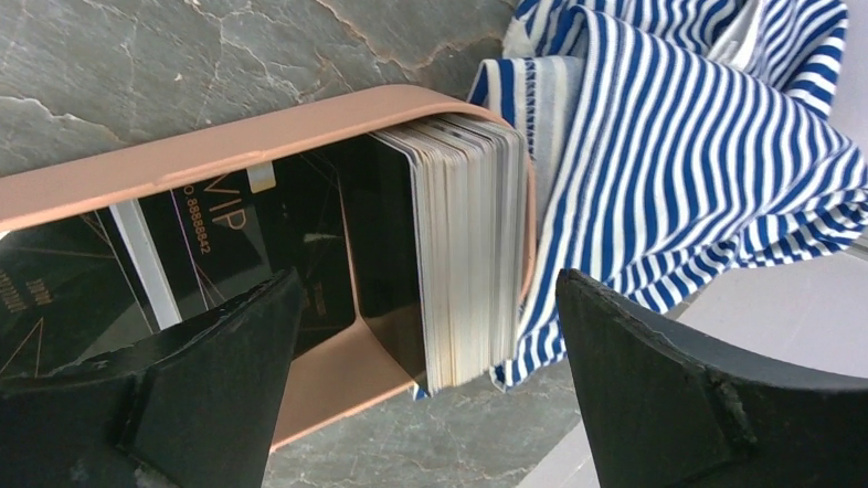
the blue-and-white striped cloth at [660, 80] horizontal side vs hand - right
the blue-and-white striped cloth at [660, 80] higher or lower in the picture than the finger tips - higher
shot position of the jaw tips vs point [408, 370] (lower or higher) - higher
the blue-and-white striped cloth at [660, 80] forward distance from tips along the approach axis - 3 in
